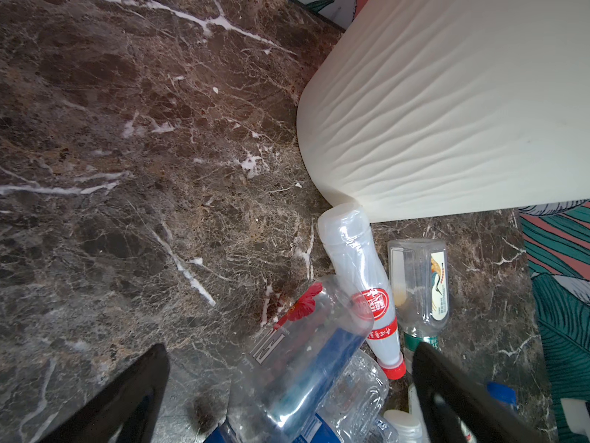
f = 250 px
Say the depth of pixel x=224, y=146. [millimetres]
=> 265
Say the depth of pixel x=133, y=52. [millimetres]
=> 233
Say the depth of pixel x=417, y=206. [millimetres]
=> 251
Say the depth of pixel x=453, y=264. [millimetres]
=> 452
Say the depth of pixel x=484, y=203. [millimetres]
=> 215
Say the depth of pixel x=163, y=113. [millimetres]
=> 238
